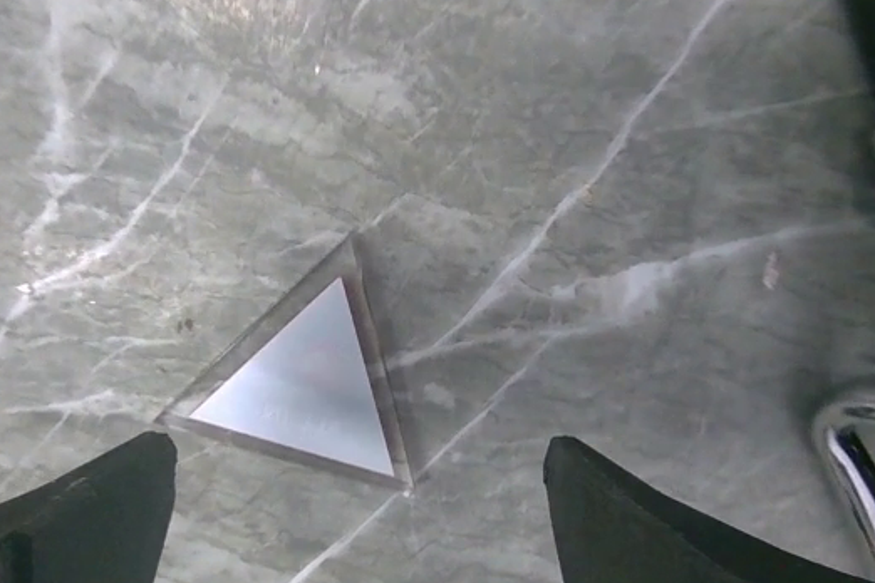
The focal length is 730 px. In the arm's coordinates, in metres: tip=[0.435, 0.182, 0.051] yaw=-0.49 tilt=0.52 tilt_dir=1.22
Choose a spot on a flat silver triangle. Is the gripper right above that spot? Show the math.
Flat silver triangle: pixel (305, 382)
Where the gripper would land: (374, 377)
Error right in the picture ≈ -0.017 m
Error up in the picture ≈ -0.001 m
Picture right, in the arm's axes = (cos(yaw), sin(yaw)) = (cos(-0.49), sin(-0.49)) = (0.882, -0.471)
Picture up, in the arm's axes = (-sin(yaw), cos(yaw)) = (0.471, 0.882)
Move = error right × picture right + error up × picture up = -0.017 × (0.882, -0.471) + (-0.001) × (0.471, 0.882) = (-0.015, 0.007) m
Goal = tip + move = (0.435, 0.182) + (-0.015, 0.007) = (0.420, 0.189) m
Length of the move = √((-0.015)² + 0.007²) = 0.017 m
Lined up (within 0.02 m)? 0.017 < 0.02, so yes
